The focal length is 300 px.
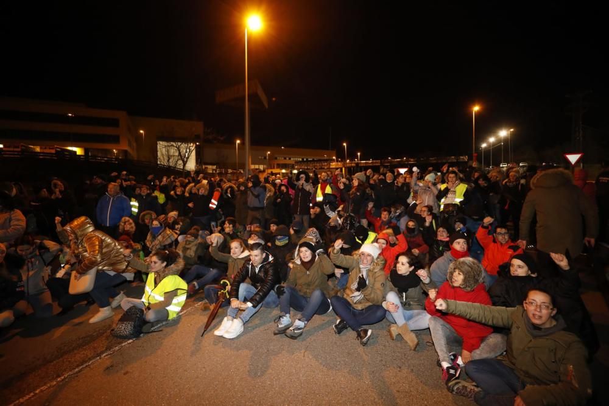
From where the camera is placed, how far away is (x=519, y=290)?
134 inches

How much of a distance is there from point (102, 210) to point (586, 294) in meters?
9.46

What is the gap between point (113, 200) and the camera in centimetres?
702

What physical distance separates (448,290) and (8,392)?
16.1 ft

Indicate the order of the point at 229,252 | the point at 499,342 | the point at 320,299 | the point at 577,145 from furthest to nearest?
the point at 577,145 > the point at 229,252 > the point at 320,299 > the point at 499,342

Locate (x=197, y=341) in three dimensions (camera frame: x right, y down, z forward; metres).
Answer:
(-1.43, 1.84, 4.03)

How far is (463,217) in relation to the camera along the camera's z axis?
234 inches

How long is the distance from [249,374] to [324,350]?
94cm

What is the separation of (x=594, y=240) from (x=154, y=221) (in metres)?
7.82

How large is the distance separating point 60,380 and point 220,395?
191 cm

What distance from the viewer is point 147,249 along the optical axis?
22.8 feet

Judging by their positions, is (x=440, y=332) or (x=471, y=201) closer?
(x=440, y=332)

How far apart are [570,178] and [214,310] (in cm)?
529

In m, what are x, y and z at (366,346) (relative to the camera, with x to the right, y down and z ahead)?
(0.77, 1.79, 3.77)

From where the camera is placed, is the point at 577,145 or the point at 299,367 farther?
the point at 577,145

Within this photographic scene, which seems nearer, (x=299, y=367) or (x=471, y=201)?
(x=299, y=367)

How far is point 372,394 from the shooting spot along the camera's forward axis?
2.94 m

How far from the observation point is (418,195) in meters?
7.45

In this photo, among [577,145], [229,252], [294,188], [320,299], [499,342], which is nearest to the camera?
[499,342]

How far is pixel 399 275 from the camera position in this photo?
13.5ft

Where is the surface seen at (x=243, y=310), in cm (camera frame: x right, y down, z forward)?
(-86, 152, 427)

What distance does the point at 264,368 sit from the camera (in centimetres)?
339

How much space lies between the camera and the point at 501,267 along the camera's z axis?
3971mm
